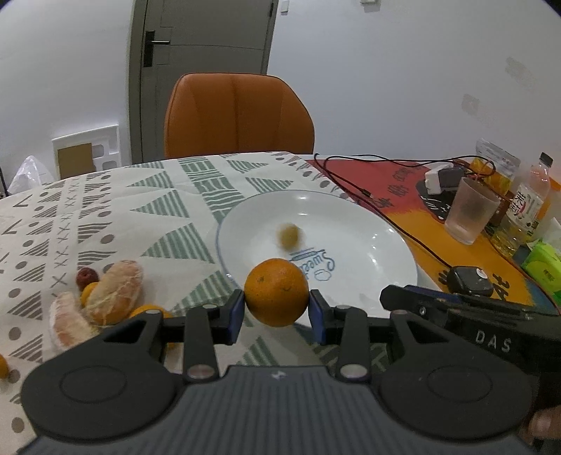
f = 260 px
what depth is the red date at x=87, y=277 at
19.3 cm

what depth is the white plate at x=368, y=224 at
31.0 cm

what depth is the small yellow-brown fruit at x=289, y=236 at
28.5 cm

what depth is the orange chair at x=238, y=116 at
73.0 cm

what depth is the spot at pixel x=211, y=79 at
64.5 cm

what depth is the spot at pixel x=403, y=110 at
78.6 cm

